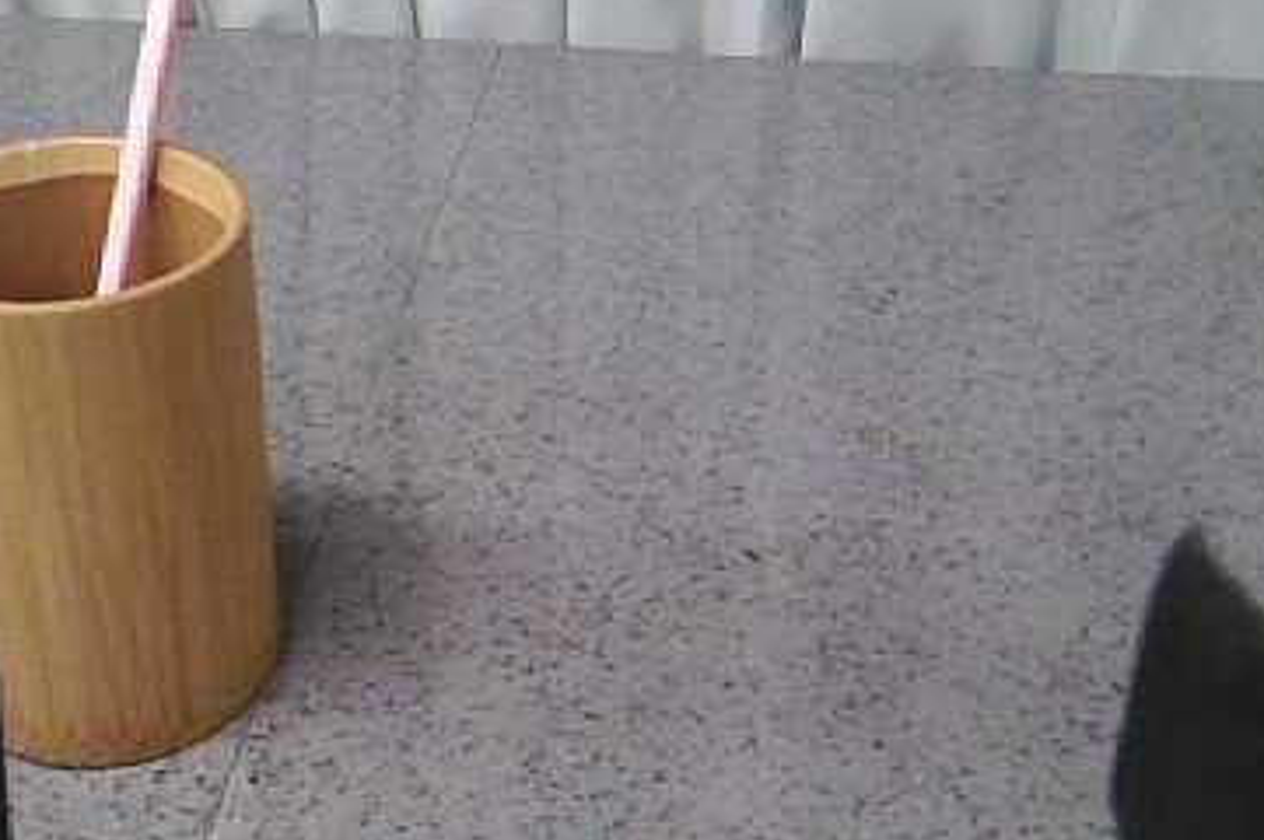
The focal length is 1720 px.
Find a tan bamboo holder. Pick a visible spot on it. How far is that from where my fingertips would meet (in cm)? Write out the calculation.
Where the fingertips would meet: at (561, 751), depth: about 11.7 cm
Tan bamboo holder: at (89, 425), depth: about 36.7 cm
Forward = object depth - fingertip depth = 36.7 - 11.7 = 25.0 cm
Right of the fingertips: about -9.4 cm
Down from the fingertips: about -0.1 cm
Straight-line distance = sqrt(forward^2 + right^2 + down^2) = sqrt(25.0^2 + (-9.4)^2 + (-0.1)^2) = 26.7 cm
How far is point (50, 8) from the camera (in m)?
0.839
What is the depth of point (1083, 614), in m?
0.466
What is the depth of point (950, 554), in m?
0.486
